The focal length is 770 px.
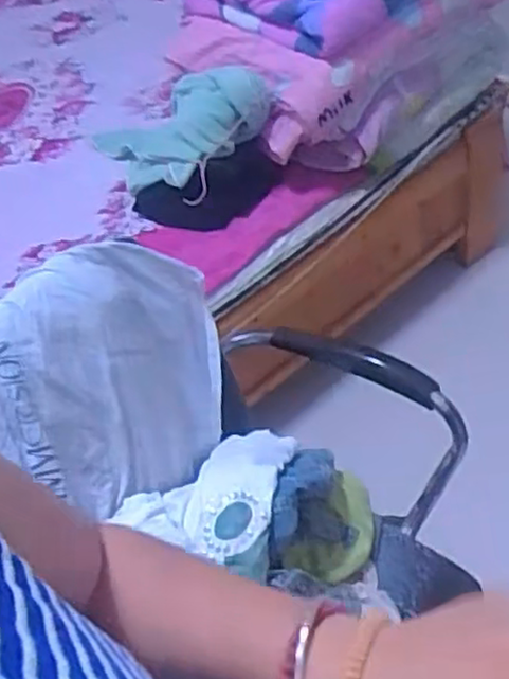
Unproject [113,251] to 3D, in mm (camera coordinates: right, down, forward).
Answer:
(-182, -115, 1016)

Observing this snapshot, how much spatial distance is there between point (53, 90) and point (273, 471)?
5.930ft

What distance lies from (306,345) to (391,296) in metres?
0.91

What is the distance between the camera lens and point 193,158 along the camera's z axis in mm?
1655

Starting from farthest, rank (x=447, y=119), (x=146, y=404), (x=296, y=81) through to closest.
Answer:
(x=447, y=119), (x=296, y=81), (x=146, y=404)

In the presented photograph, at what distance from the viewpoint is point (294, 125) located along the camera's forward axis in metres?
1.57

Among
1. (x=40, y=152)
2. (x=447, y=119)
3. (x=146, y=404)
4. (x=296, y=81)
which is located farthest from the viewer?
(x=40, y=152)

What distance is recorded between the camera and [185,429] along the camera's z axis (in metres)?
1.07

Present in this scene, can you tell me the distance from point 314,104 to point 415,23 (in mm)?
296

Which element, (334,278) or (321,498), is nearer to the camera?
(321,498)

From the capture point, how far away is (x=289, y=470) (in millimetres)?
1050

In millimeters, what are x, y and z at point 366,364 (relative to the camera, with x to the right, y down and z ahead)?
(155, 35, 1054)

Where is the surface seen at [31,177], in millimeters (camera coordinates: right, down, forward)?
(-578, -422, 2037)

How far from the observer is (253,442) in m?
1.12

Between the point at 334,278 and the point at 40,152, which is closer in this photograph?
the point at 334,278

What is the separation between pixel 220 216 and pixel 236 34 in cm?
45.1

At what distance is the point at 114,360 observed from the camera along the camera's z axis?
3.180 feet

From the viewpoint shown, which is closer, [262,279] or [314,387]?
[262,279]

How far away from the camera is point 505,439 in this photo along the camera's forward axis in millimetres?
2490

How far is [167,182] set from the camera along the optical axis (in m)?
1.70

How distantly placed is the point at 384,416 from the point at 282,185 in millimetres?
705

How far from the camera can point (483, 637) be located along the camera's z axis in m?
0.30

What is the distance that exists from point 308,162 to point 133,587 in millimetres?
1394
